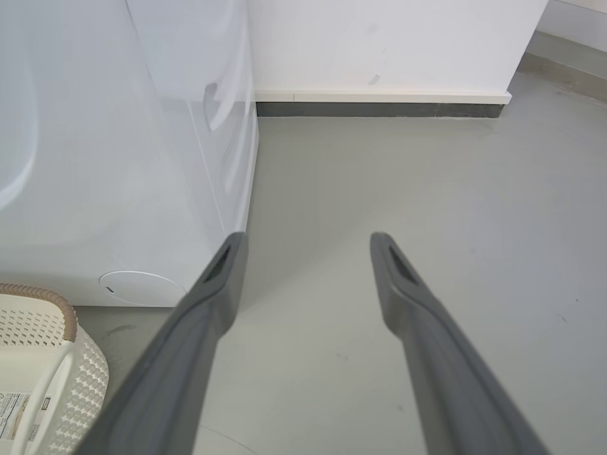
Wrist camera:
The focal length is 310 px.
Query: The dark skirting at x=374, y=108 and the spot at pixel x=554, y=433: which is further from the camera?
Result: I think the dark skirting at x=374, y=108.
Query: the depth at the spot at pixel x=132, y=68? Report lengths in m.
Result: Looks like 0.197 m.
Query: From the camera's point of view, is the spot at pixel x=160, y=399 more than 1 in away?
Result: yes
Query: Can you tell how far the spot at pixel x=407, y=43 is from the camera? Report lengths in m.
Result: Approximately 0.733 m.
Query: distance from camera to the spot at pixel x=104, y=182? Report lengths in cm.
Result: The depth is 27.2 cm.
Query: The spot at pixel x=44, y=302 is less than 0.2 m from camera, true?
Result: no
